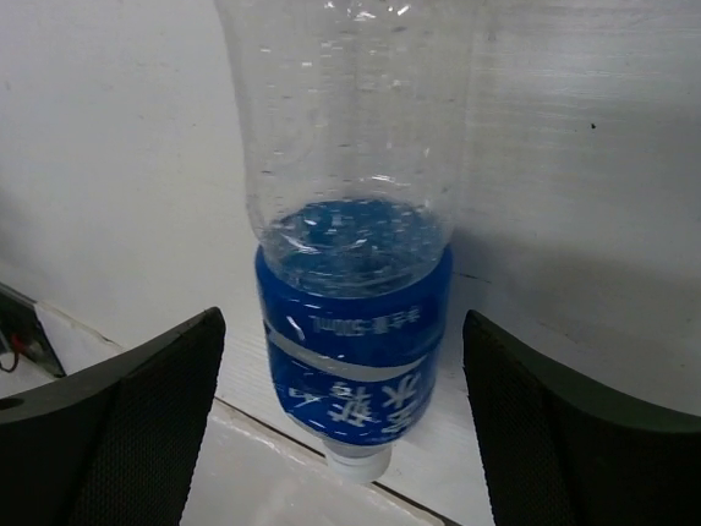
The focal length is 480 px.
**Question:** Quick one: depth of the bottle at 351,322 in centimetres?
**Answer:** 13.5 centimetres.

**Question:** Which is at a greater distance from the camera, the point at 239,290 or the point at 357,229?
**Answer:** The point at 239,290.

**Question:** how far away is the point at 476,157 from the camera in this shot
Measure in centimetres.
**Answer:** 15.3 centimetres.

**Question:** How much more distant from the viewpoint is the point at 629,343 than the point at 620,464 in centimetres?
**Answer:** 9.8 centimetres.

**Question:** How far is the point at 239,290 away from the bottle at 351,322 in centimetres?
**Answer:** 14.2 centimetres.

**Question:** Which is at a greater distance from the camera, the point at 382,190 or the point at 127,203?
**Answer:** The point at 127,203.

